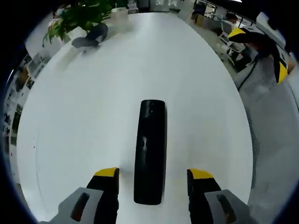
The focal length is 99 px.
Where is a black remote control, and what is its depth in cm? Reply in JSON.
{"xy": [150, 151], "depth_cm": 12.2}
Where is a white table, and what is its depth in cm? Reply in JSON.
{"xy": [84, 121], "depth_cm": 14.9}
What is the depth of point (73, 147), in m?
0.131
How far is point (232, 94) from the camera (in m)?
0.179
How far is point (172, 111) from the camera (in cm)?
15.9
